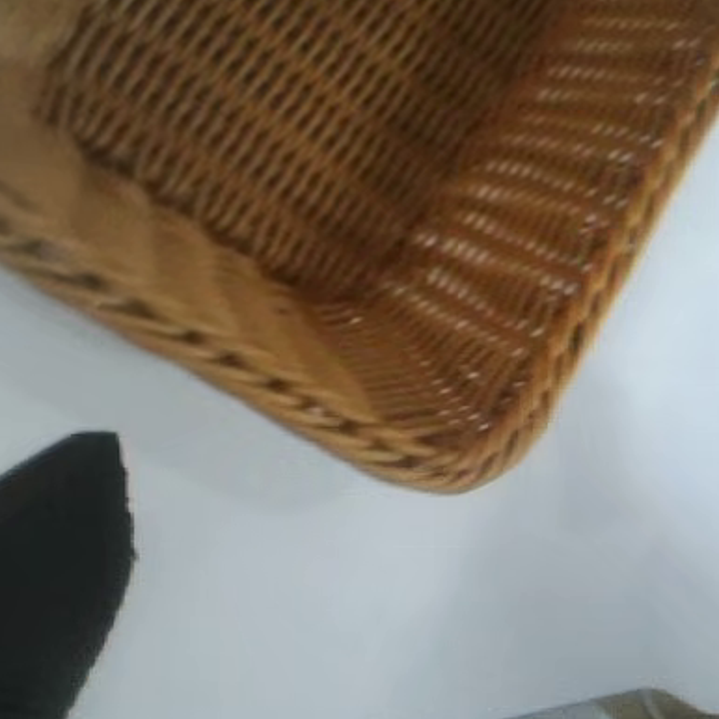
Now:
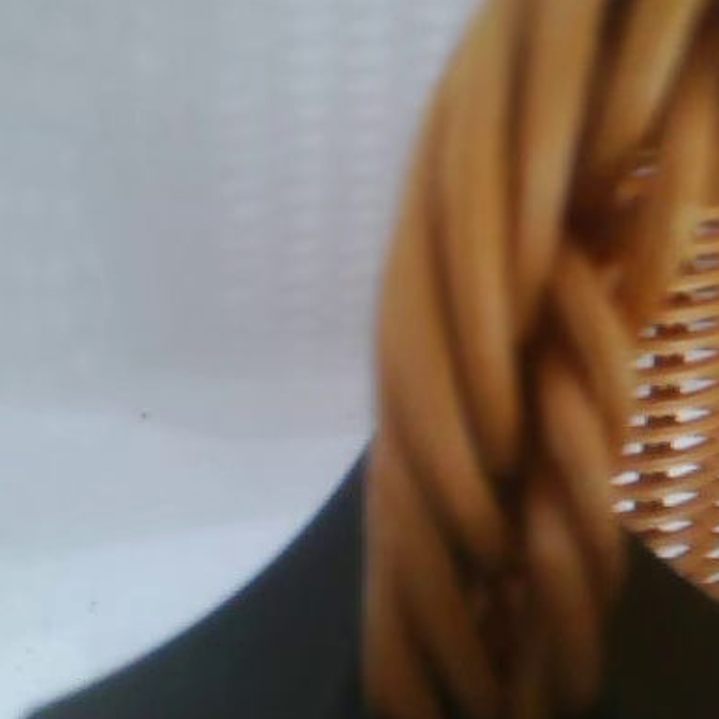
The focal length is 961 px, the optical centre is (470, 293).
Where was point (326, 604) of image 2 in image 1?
on the gripper
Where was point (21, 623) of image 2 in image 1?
out of view
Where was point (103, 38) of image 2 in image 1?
out of view
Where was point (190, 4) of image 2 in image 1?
out of view
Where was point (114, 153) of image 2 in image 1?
out of view
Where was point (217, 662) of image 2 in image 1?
on the gripper
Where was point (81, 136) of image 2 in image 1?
out of view
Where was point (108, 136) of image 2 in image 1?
out of view
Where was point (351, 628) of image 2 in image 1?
on the gripper
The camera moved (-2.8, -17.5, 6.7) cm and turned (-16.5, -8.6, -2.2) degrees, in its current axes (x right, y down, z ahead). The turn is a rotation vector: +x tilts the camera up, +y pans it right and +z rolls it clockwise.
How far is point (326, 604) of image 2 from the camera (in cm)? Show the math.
Match in image 1: it moves with the camera, so can't triangulate
Depth ~ 7.7 cm
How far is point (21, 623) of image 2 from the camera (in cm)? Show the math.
Match in image 1: out of view, so can't triangulate
Depth ~ 19.7 cm
